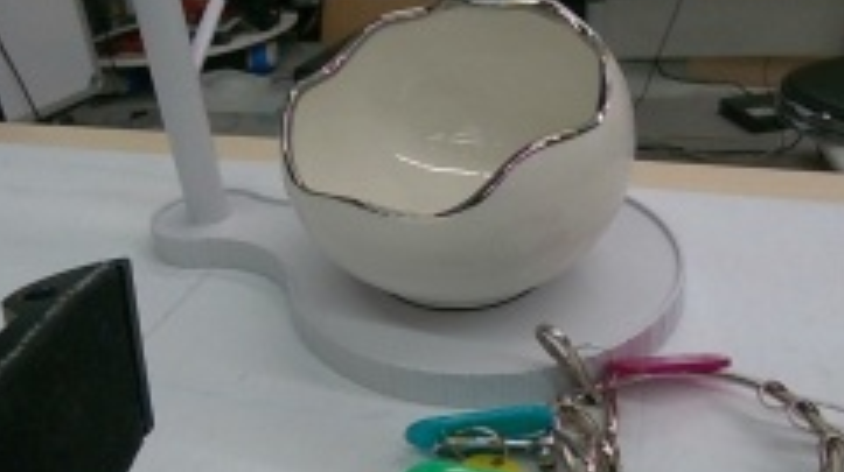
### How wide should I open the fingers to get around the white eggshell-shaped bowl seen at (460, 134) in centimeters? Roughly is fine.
12

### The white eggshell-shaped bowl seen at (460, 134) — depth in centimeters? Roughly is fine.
34

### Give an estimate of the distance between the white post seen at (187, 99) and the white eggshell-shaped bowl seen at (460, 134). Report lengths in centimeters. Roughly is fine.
13

